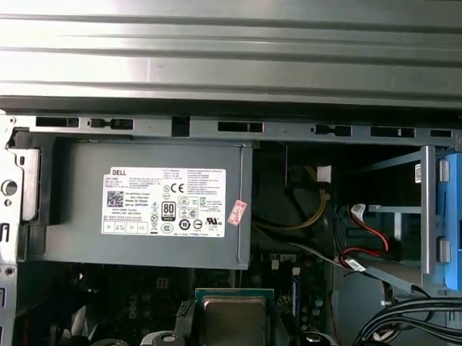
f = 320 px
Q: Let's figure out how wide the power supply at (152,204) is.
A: The width of the power supply at (152,204) is 7.8 centimeters.
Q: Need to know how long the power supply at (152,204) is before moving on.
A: The estimate for the length of the power supply at (152,204) is 11.7 centimeters.
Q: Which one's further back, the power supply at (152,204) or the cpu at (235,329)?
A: Comparing how far the power supply at (152,204) and the cpu at (235,329) are from the camera, the farther is the power supply.
